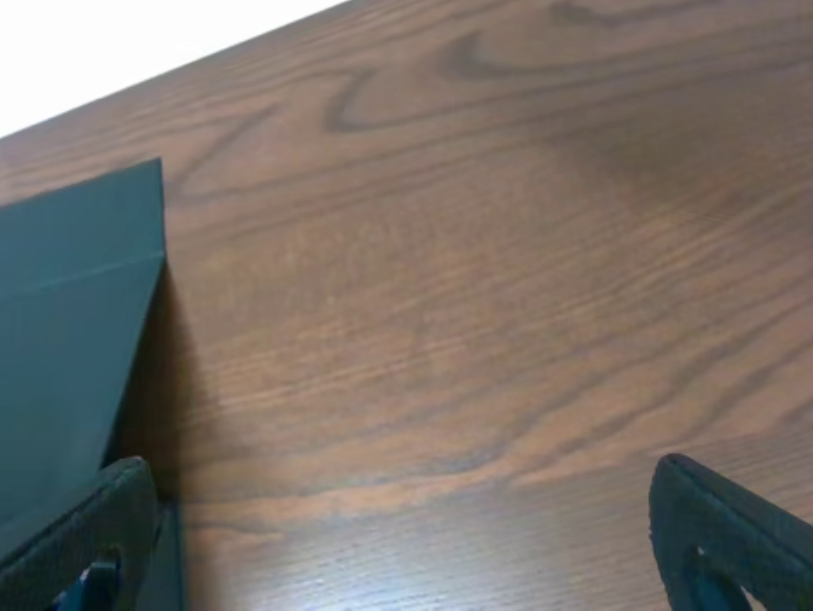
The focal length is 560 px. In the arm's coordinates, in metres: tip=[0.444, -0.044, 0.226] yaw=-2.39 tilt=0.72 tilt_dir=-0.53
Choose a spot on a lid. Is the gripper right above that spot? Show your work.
Lid: at (21, 369)
Where the gripper would land: (497, 461)
Offset right in the image ≈ -0.300 m
Offset up in the image ≈ 0.055 m
Image right, in the arm's axes = (cos(yaw), sin(yaw)) = (cos(-2.39), sin(-2.39)) = (-0.731, -0.683)
Image up, in the arm's axes = (-sin(yaw), cos(yaw)) = (0.683, -0.731)
Move = offset right * image right + offset up * image up = -0.300 * (-0.731, -0.683) + 0.055 * (0.683, -0.731) = (0.257, 0.165) m
New position = tip + move = (0.444, -0.044) + (0.257, 0.165) = (0.701, 0.121) m
Length of the move = sqrt(0.257^2 + 0.165^2) = 0.305 m
Lined up (within 0.02 m)? 0.305 >= 0.02, so no
